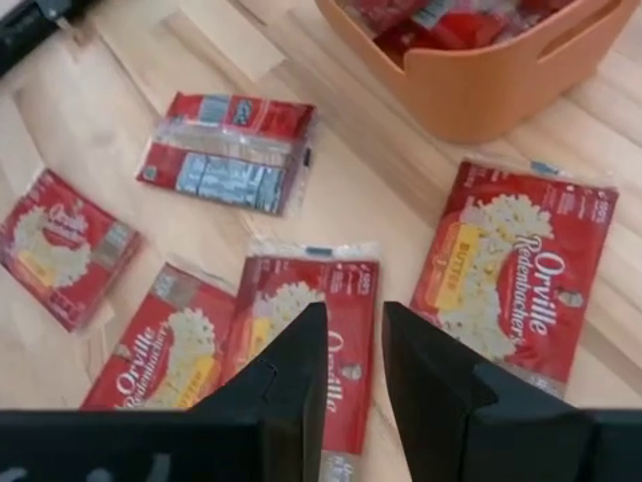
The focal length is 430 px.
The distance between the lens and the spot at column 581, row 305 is 26 cm.
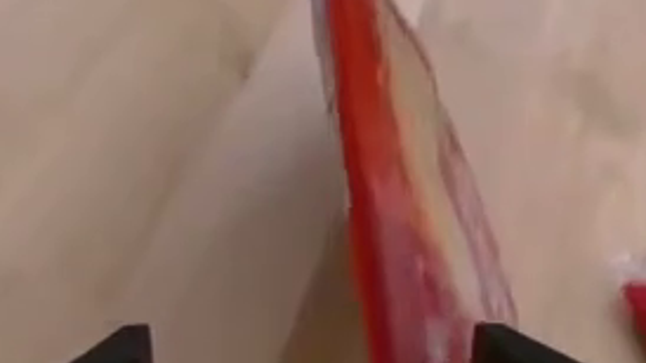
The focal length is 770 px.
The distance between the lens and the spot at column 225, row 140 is 23 cm.
